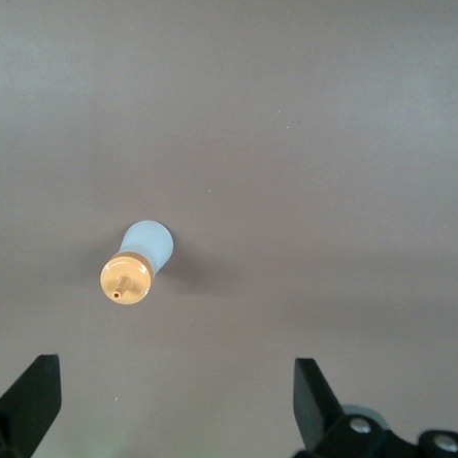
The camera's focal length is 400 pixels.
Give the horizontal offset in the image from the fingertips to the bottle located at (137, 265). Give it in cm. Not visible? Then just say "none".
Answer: 5.8 centimeters left
